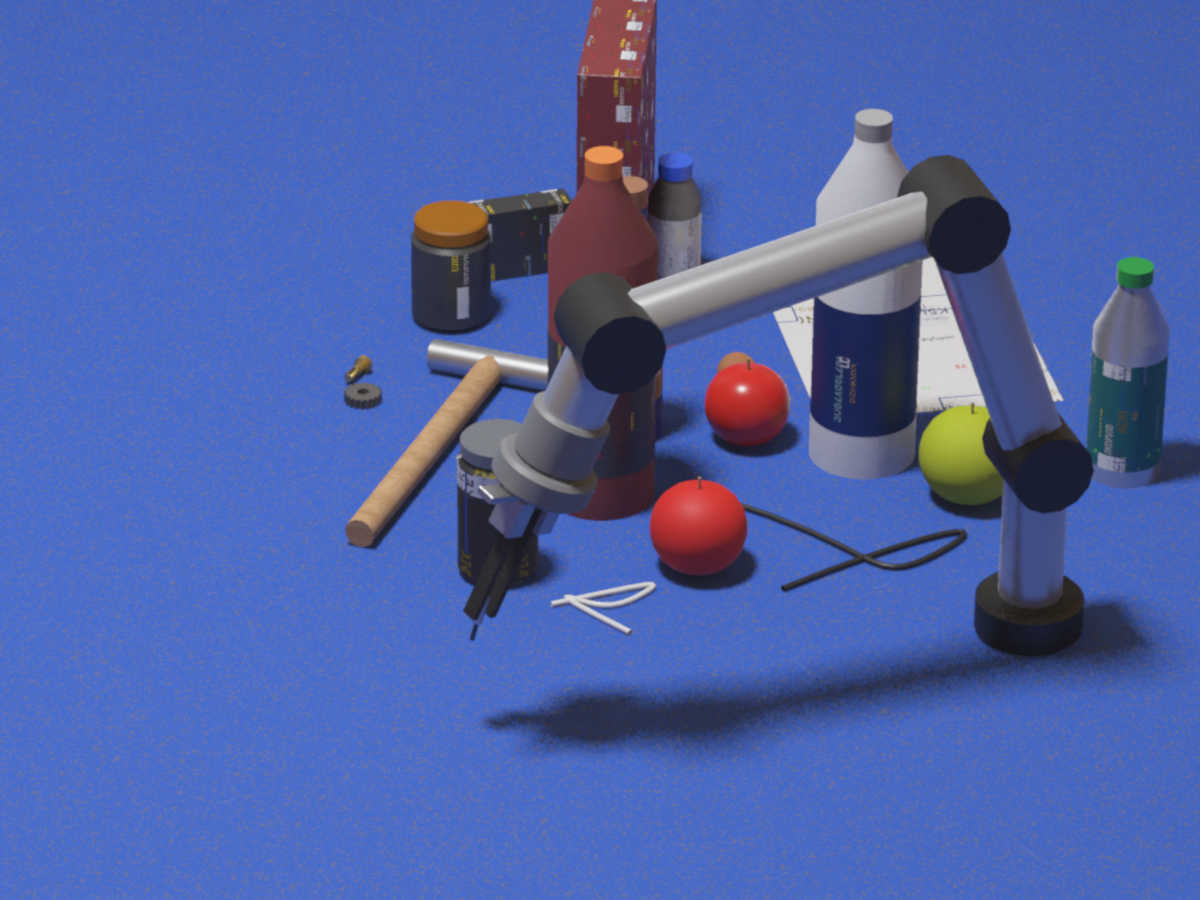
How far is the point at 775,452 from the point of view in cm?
459.9

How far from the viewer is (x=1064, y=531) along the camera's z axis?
4.307 metres

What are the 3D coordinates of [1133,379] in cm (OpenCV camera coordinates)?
(43.4, -5.7, 450.2)

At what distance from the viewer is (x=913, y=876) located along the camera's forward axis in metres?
4.062

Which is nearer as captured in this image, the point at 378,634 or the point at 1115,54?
the point at 378,634

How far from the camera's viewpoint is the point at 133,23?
17.391 ft

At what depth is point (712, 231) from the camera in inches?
194.49

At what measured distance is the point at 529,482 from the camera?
13.464 ft

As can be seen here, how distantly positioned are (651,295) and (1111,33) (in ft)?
4.376

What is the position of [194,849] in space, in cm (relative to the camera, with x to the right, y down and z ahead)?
(-29.9, 29.5, 408.5)

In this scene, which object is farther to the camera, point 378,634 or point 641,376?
point 378,634

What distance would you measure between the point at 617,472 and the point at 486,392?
0.711 feet

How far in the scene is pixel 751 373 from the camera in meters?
4.581

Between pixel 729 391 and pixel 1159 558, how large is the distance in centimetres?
38.7

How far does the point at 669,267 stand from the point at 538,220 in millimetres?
122

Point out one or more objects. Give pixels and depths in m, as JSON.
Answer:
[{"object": "jar", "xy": [451, 266], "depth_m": 4.734}]

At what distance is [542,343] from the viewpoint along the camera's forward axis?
475.8cm

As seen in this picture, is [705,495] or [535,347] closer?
[705,495]
